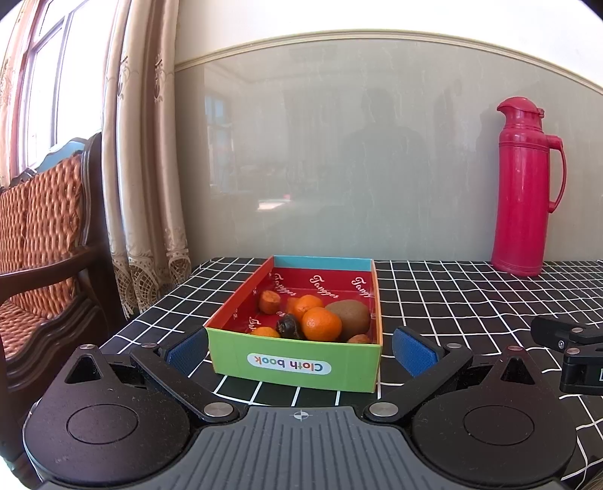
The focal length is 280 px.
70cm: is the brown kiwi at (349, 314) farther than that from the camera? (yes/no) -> No
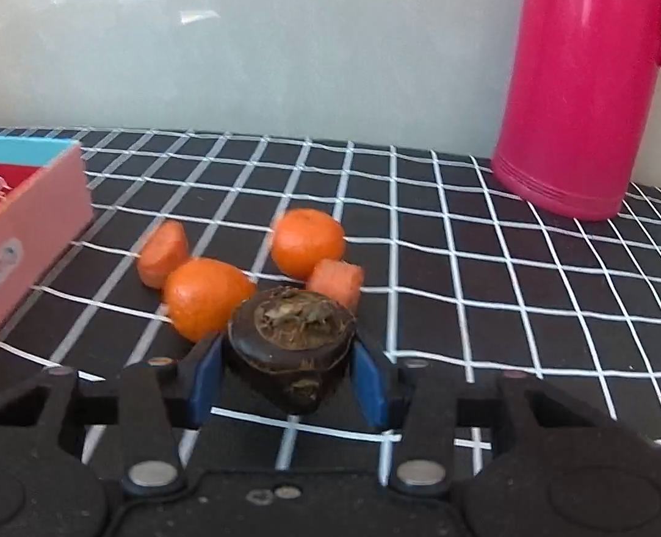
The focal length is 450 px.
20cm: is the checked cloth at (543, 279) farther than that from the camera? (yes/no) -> Yes
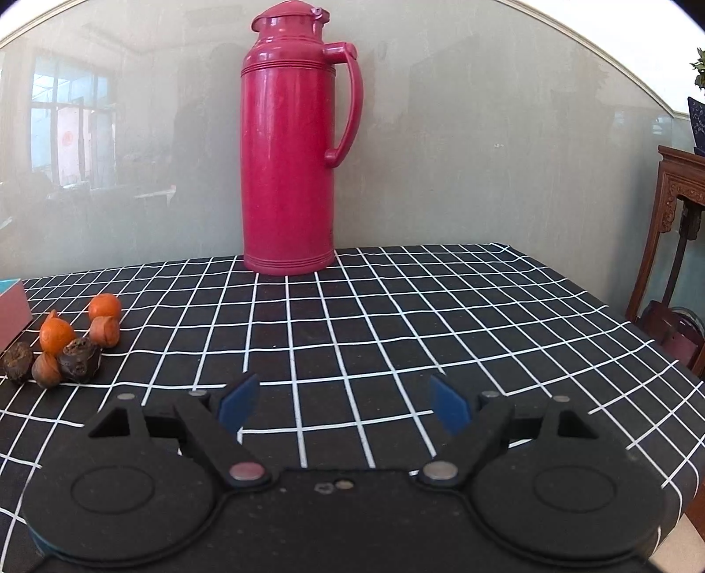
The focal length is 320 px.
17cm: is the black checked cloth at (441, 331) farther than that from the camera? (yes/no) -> Yes
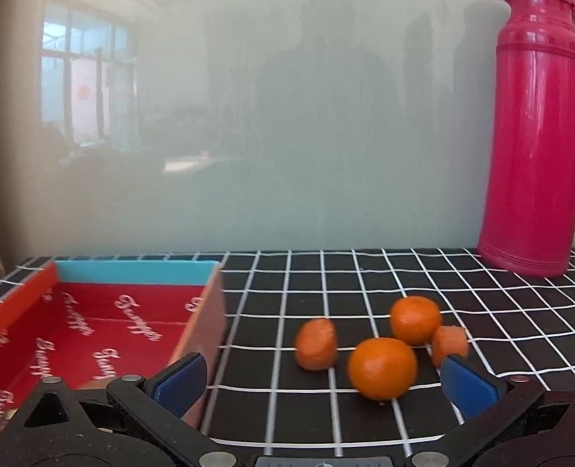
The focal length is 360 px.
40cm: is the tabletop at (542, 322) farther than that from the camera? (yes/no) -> No
